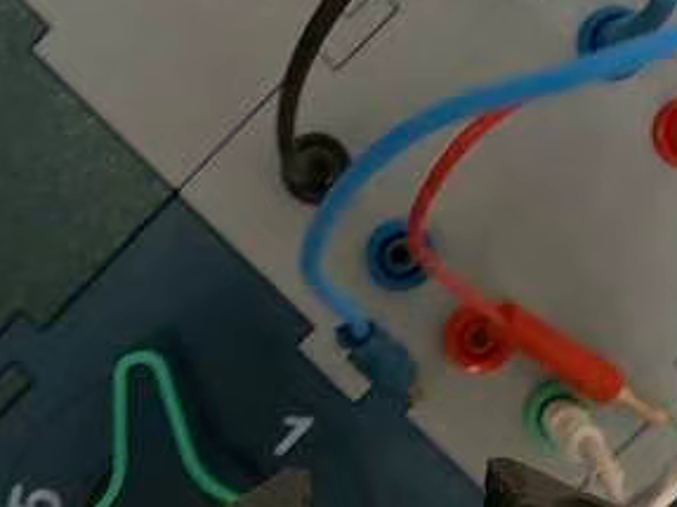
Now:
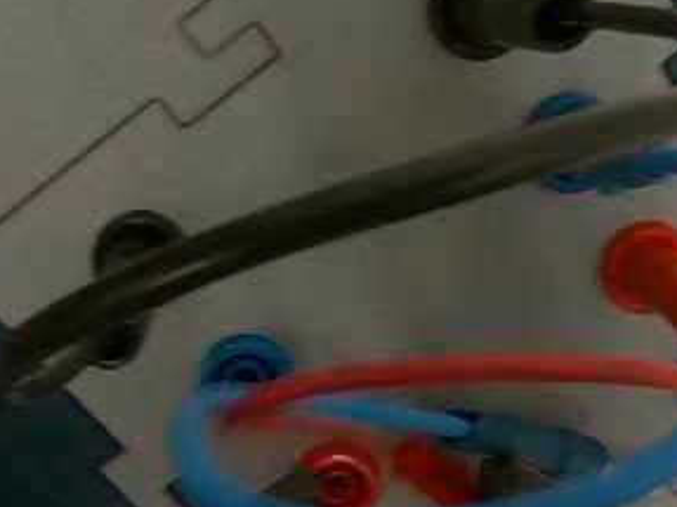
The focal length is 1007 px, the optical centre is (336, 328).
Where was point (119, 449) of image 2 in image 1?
[310, 328]
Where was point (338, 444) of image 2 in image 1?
[475, 304]
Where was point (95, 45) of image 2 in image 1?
[271, 20]
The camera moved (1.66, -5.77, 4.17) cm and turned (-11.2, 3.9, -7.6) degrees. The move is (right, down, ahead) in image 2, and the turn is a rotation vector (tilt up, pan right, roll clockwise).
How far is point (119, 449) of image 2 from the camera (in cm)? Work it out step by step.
Same point in image 1: (310, 328)
Lens distortion: small
Corrected for the turn = (310, 328) rotated by (11.2, -3.9, 7.6) degrees = (253, 121)
Parallax in y = 121 − 449 = -328 px
Pixels from centre = 121 − 328 = -207 px
Depth = (focal length × move down − pixels from centre × move ahead) / parallax = (1007 × (-5.77) − (-207) × 4.17) / (-328) = (-5810.39 − (-863.19)) / (-328) = -4947.2 / (-328) = 15.1 cm
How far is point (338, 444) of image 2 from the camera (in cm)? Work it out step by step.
Same point in image 1: (475, 304)
Lens distortion: small
Corrected for the turn = (475, 304) rotated by (11.2, -3.9, 7.6) degrees = (423, 120)
Parallax in y = 120 − 444 = -324 px
Pixels from centre = 120 − 328 = -208 px
Depth = (focal length × move down − pixels from centre × move ahead) / parallax = (1007 × (-5.77) − (-208) × 4.17) / (-324) = (-5810.39 − (-867.36)) / (-324) = -4943.03 / (-324) = 15.3 cm
